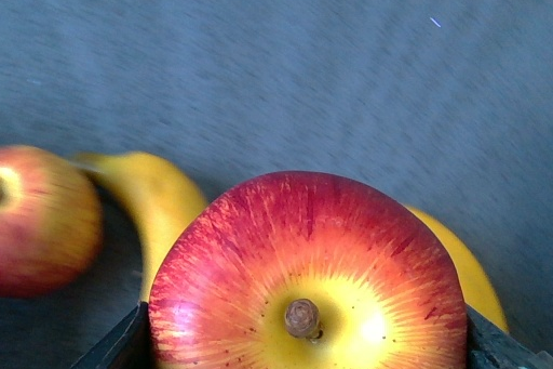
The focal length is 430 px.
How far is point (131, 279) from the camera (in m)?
0.245
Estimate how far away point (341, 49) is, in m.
0.346
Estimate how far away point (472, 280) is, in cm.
22.5
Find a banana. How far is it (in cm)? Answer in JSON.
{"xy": [157, 195], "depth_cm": 21.4}
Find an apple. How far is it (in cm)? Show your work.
Pixel: (308, 306)
Edge pixels: (151, 325), (466, 325)
Span in the image = 466 - 151 = 315 px
True span: about 6.2 cm
Distance = focal length * true span / span in the image = 430 * 6.2 / 315 = 8.5 cm
